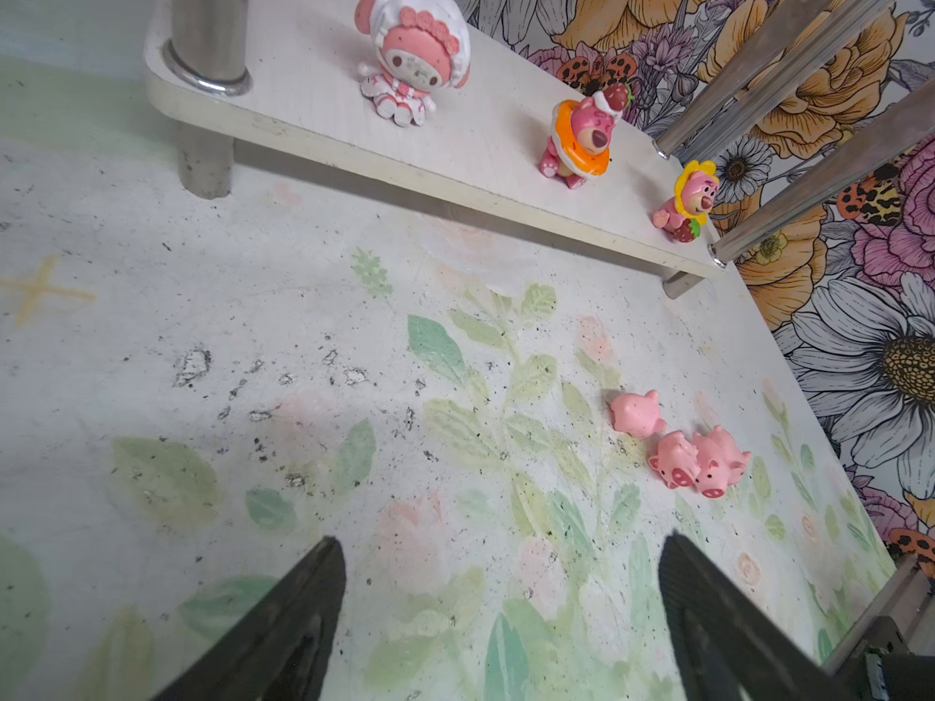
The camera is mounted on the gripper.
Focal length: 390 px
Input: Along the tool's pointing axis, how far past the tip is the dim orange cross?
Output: 9.1 centimetres ahead.
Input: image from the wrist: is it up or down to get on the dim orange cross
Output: Go up.
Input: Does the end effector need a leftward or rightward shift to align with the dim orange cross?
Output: I'm going with left.
